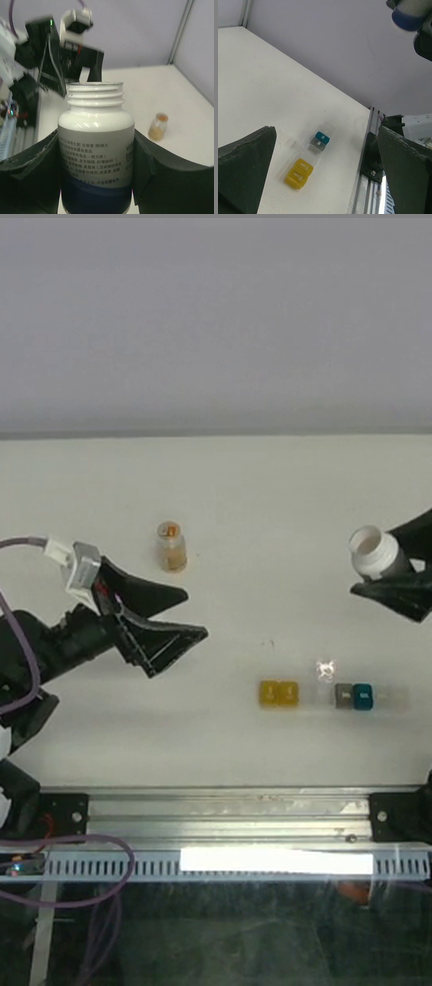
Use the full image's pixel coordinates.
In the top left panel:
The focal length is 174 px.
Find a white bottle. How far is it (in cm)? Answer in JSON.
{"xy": [97, 147], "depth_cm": 9.3}
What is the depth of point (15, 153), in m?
0.543
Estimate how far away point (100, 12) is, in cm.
78.0
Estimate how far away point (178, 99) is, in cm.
75.5
